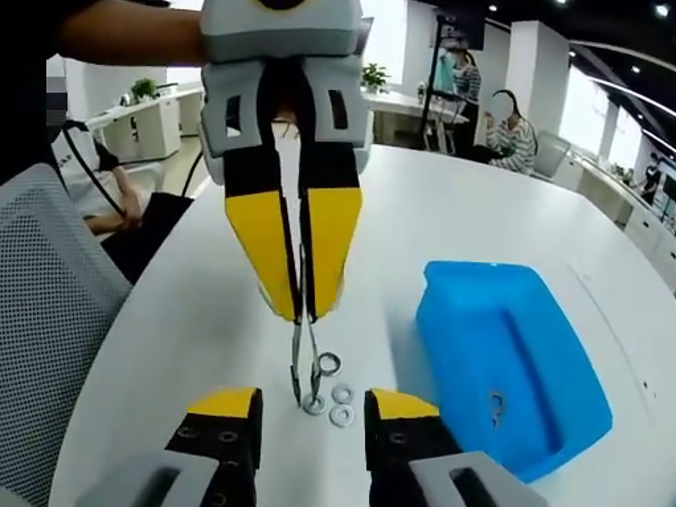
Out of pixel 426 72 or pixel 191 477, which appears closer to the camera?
pixel 191 477

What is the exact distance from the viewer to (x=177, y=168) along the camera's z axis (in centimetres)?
239.7

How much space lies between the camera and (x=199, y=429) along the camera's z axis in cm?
6.9

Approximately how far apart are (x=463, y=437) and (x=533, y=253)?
0.33 m

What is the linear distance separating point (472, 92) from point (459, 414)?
217.6cm

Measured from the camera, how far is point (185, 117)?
10.469 feet

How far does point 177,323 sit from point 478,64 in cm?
464.5

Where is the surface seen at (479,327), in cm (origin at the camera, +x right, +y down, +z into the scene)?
(12.8, 6.5, 22.3)

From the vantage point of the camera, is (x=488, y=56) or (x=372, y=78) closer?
(x=372, y=78)

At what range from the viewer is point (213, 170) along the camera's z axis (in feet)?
0.34

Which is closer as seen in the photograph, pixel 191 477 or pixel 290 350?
pixel 191 477

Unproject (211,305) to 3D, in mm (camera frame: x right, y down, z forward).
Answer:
(-107, 43, 216)

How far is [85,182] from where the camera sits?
1.798 feet

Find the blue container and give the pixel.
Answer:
[527,326]

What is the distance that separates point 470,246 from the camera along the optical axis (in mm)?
332

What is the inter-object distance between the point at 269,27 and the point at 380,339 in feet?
0.71

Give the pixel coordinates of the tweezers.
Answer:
(295, 360)

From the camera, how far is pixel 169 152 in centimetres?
272.8

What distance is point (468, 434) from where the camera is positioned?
119 mm
